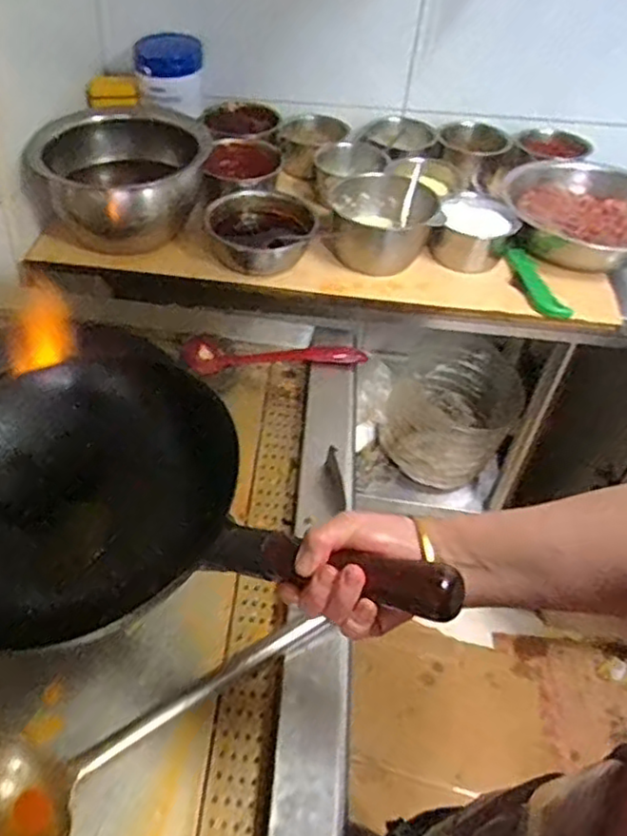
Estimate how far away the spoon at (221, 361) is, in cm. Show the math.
Opposite edges: (181, 351), (364, 363)
Actual size parallel to the image plane ~ 28.0 cm
Size in the image = sqrt((364 - 181)**2 + (363 - 351)**2) = 183 px
Focal length ~ 690 px
Distance from the camera = focal length * actual size / size in the image = 690 * 28.0 / 183 = 105.6 cm
